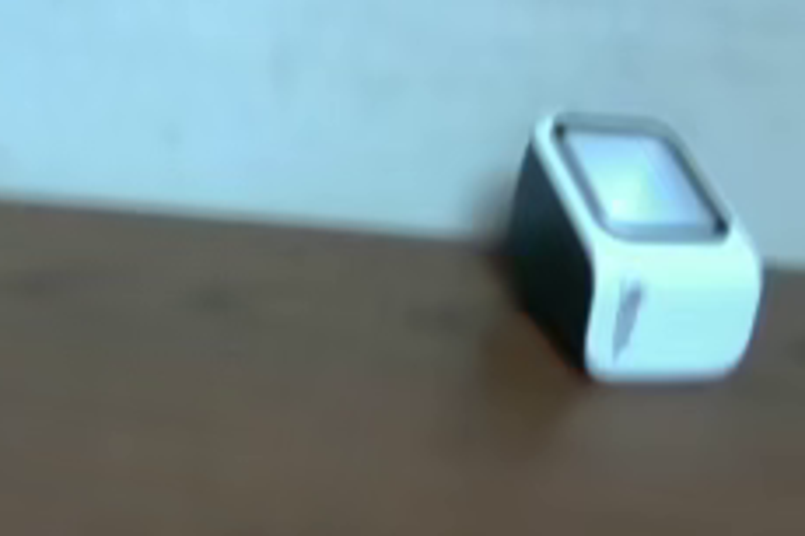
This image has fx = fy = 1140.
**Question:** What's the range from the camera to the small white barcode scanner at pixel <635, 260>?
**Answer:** 49.3 cm or so.

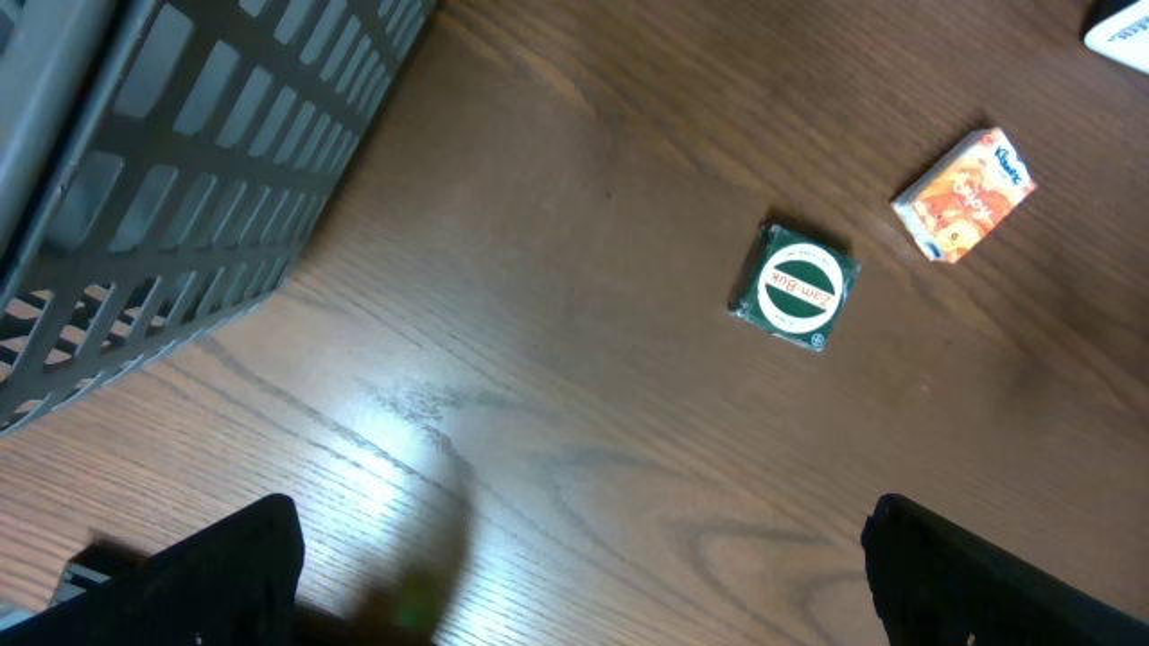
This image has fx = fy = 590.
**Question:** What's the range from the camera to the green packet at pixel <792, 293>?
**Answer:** 36.3 cm or so.

